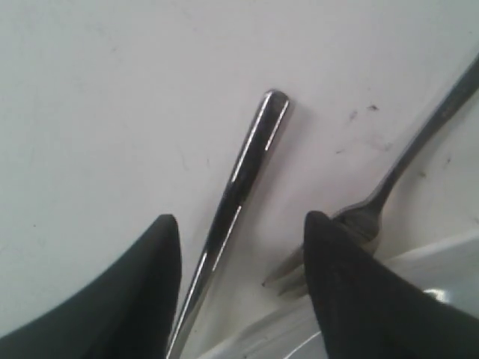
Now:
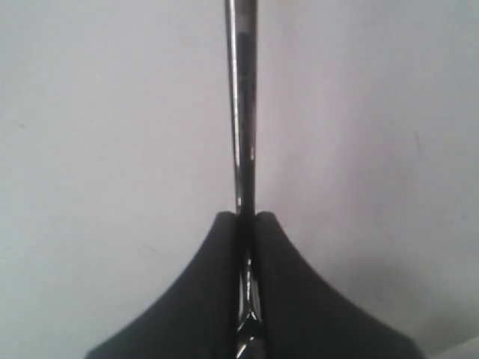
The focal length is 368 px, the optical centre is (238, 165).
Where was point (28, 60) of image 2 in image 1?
out of view
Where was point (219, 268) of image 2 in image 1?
on the gripper
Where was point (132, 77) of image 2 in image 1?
out of view
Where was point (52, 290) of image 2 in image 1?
out of view
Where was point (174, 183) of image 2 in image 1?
out of view
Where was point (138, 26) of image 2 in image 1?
out of view
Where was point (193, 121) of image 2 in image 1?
out of view
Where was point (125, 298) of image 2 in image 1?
out of view
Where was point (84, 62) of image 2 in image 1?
out of view
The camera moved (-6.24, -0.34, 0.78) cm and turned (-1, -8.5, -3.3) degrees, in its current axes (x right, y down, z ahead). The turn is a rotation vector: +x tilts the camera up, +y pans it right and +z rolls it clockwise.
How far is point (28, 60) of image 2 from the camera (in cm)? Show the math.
Match in image 1: out of view, so can't triangulate
Estimated depth ≈ 14.6 cm
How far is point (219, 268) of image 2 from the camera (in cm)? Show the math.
Match in image 1: it moves with the camera, so can't triangulate
Estimated depth ≈ 9.4 cm
